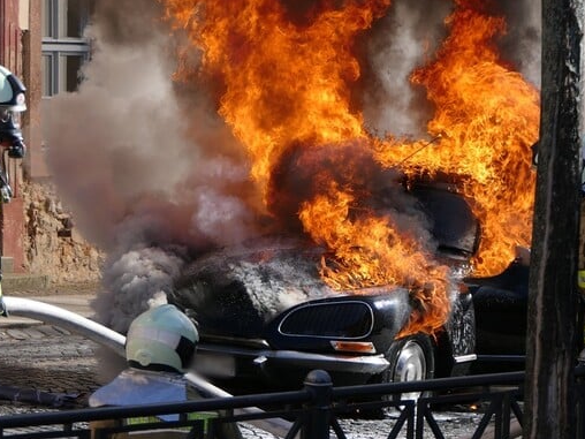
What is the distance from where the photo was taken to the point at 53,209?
2852 cm

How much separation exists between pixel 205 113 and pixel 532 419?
13801 millimetres

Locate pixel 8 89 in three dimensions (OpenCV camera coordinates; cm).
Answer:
(-124, -57, 1338)

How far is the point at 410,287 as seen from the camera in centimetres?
1668

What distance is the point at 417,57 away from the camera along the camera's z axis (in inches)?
862

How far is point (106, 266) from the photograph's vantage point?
56.8ft

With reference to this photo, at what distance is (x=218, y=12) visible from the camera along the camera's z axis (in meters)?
22.4

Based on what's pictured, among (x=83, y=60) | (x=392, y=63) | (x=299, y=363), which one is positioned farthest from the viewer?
(x=83, y=60)

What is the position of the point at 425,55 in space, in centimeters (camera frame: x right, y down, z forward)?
(95, -117, 2189)

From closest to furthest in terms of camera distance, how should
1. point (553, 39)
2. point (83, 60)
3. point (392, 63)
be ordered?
1. point (553, 39)
2. point (392, 63)
3. point (83, 60)

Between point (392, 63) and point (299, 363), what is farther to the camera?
point (392, 63)

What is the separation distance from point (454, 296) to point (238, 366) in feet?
4.92

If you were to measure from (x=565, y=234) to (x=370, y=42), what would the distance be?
42.1ft

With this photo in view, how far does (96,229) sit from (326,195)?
5269 mm

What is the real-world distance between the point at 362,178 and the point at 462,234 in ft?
2.26

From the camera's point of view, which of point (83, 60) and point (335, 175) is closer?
point (335, 175)

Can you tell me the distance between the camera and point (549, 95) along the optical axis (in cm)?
915

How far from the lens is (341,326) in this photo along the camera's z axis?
52.8 ft

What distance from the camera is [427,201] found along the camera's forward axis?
17.6 m

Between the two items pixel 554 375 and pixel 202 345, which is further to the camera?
pixel 202 345

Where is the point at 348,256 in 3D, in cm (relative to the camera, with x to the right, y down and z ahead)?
(31, 20, 1681)

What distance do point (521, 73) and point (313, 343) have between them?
6910mm

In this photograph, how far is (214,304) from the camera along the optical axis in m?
16.3
